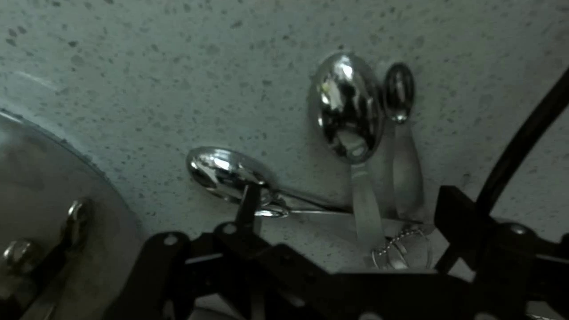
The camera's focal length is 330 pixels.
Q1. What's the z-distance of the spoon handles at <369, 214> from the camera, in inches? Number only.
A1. 7.2

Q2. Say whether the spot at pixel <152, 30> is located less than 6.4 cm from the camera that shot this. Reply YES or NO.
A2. NO.

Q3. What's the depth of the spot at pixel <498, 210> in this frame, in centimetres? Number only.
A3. 18.6

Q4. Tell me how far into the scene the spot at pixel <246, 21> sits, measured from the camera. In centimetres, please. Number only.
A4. 11.9

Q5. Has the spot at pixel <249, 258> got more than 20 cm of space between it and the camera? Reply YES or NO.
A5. NO.

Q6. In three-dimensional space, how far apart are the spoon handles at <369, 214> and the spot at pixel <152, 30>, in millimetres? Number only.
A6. 139

